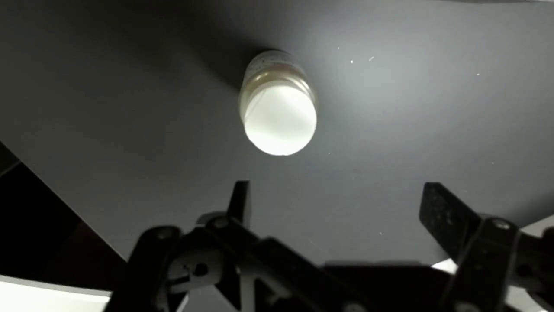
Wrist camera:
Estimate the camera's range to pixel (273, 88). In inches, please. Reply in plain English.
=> Relative to the camera, pixel (273, 88) sits at a depth of 7 in.
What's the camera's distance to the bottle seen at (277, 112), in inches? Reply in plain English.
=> In this image, the depth of the bottle seen at (277, 112) is roughly 7 in.
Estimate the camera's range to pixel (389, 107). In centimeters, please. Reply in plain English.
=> Pixel (389, 107) lies at roughly 29 cm from the camera.
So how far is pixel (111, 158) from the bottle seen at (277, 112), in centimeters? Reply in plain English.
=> The distance of pixel (111, 158) from the bottle seen at (277, 112) is about 20 cm.
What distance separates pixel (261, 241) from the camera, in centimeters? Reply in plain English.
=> Pixel (261, 241) lies at roughly 10 cm from the camera.
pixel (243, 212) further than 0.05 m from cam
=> yes
